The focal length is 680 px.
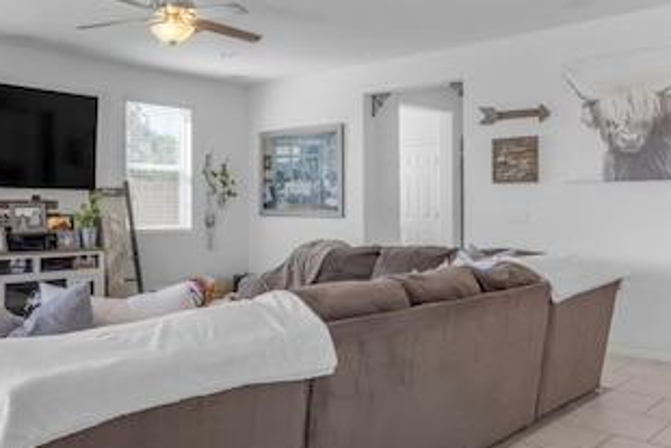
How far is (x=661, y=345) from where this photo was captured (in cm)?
540

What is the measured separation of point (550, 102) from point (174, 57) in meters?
3.40

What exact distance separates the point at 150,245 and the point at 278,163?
1785 millimetres

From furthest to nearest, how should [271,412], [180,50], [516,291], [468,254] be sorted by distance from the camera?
[180,50]
[468,254]
[516,291]
[271,412]

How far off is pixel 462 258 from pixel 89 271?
3514 mm

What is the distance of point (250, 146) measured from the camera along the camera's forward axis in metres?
8.15

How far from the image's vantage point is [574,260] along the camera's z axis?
3939 millimetres

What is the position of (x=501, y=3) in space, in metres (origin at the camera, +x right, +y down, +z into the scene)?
(1.15, -1.56, 5.09)

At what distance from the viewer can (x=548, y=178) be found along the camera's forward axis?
5.87 m

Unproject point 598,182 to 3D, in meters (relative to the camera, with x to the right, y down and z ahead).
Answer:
(2.01, -0.31, 5.62)

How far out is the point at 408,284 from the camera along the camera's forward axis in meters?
2.71

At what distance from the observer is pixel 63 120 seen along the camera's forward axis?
619 cm

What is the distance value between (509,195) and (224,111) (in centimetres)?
349

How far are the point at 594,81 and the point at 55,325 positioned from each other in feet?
15.9

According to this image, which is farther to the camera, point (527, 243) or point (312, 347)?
point (527, 243)

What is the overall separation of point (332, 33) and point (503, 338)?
341 centimetres

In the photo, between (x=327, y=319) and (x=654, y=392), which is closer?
(x=327, y=319)

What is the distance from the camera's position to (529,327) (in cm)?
345

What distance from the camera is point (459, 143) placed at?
7.99 meters

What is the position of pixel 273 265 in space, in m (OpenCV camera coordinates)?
(-0.74, 0.48, 7.84)

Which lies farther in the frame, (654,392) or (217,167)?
(217,167)

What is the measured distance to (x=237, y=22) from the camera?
17.6 feet

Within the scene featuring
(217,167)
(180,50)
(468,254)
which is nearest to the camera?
(468,254)
